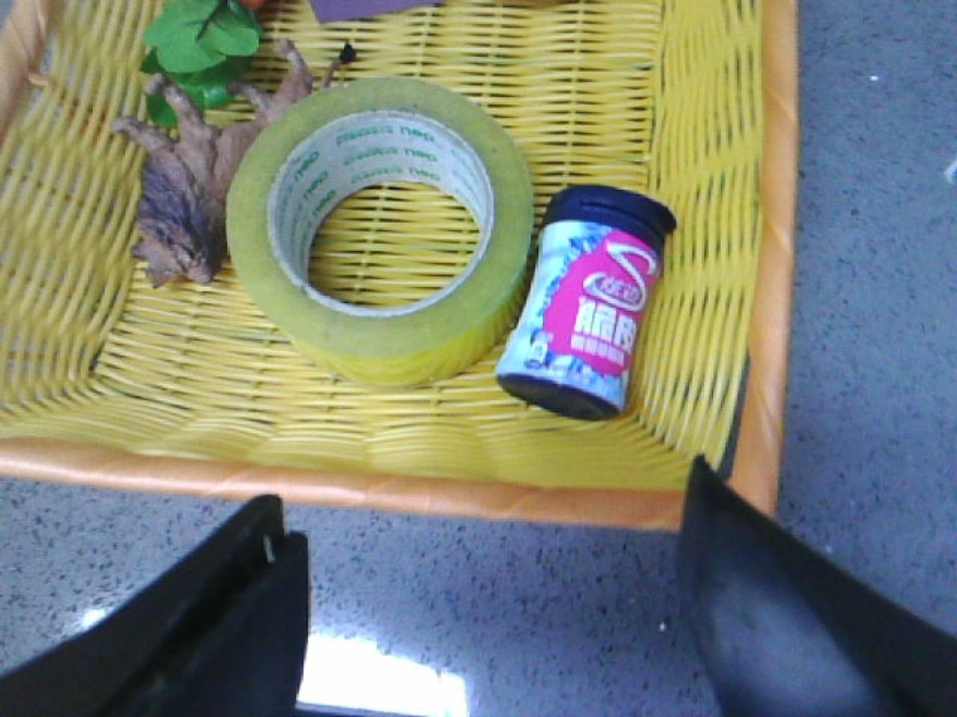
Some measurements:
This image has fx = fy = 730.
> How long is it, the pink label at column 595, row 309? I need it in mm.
About 49 millimetres
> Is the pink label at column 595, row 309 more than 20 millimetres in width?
Yes
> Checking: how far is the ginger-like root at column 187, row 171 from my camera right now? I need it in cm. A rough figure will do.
About 29 centimetres
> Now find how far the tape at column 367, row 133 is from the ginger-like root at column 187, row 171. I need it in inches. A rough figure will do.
About 3 inches
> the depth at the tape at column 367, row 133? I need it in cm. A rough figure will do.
About 29 centimetres
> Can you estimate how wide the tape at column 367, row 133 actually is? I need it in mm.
About 109 millimetres
